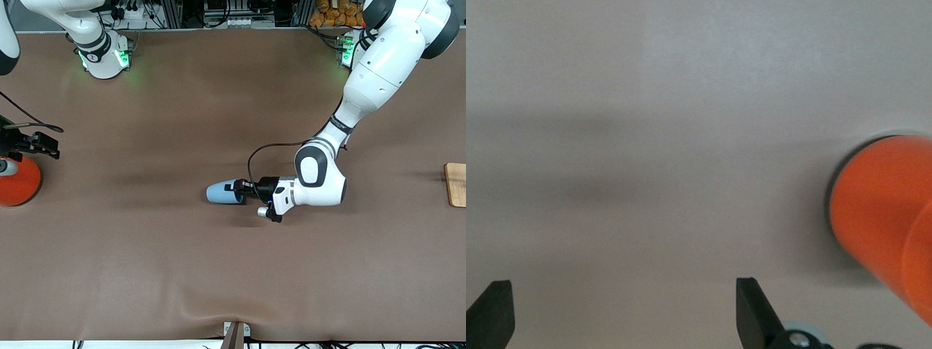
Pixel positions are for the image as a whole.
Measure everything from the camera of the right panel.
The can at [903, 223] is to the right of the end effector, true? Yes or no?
Yes.
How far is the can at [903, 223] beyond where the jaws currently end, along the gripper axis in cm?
18.2 centimeters.
